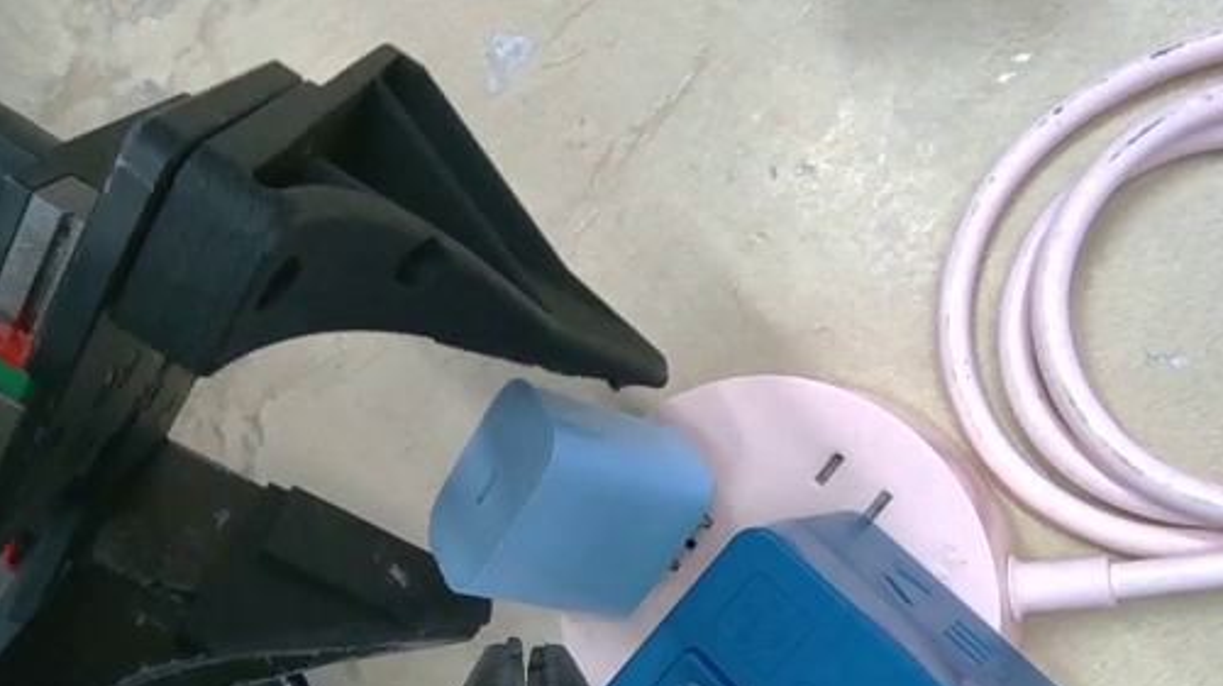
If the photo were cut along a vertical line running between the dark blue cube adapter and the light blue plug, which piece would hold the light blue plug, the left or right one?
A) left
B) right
A
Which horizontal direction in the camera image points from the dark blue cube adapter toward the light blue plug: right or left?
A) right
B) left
B
